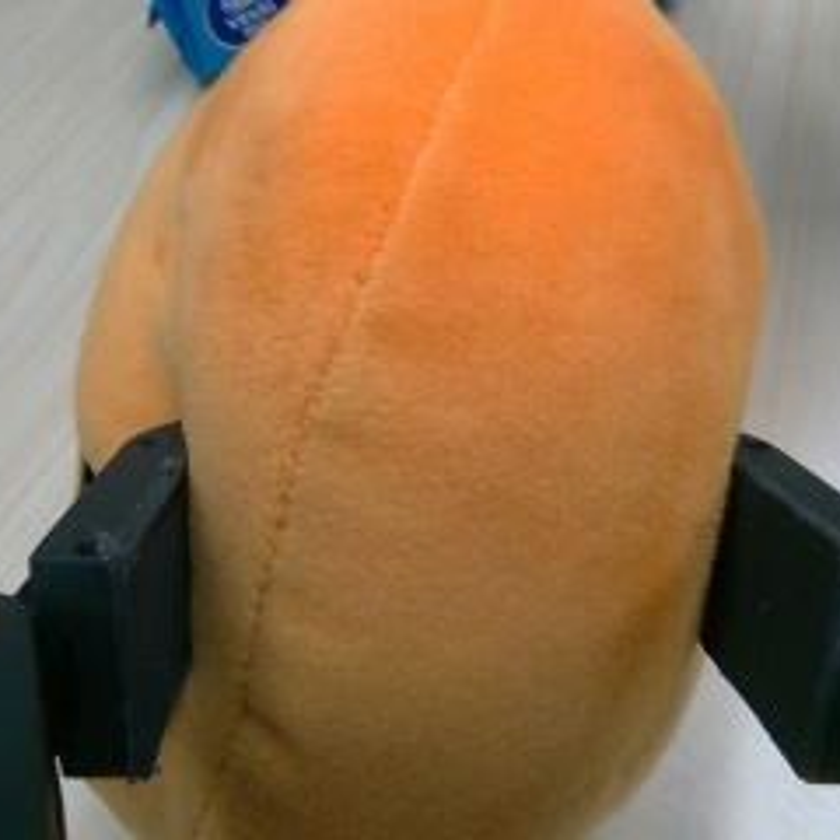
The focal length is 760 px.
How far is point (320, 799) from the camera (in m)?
0.077
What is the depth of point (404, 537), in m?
0.071
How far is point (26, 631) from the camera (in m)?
0.064
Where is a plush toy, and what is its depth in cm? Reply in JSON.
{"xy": [428, 302], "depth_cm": 7.0}
